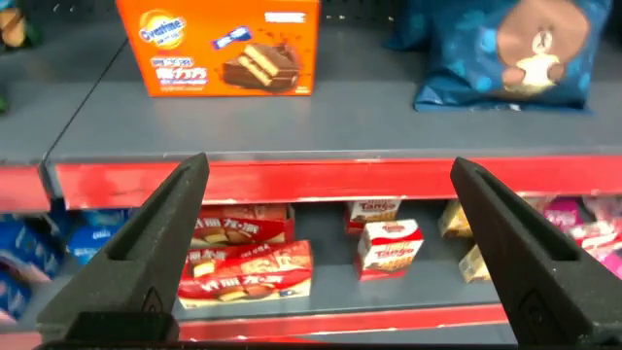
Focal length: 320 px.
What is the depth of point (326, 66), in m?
0.433
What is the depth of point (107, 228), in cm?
60.5
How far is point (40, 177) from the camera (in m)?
0.277
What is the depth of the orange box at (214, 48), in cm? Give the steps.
True span ≈ 18.5 cm
Edge pixels: (132, 48), (316, 48)
Apparent span = 316 - 132 = 184 px
Distance = focal length * true span / apparent span = 320 * 18.5 / 184 = 32.2 cm
